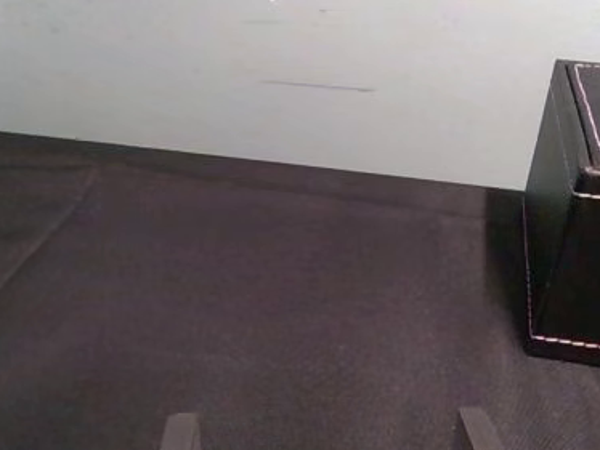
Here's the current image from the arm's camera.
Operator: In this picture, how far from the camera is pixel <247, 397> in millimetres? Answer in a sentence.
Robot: I'd estimate 265 millimetres.
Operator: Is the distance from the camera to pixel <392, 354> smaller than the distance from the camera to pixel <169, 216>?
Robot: yes
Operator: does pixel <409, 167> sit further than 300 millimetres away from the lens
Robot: yes
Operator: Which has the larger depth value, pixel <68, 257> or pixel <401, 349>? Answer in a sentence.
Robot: Pixel <68, 257> is farther.
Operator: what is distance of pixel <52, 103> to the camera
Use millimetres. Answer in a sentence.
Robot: It's 777 millimetres away.
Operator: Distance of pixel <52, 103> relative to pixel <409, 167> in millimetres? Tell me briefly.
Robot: Estimated: 444 millimetres.
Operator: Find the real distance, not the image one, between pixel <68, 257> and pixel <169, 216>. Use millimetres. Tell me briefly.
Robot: Best guess: 63 millimetres.
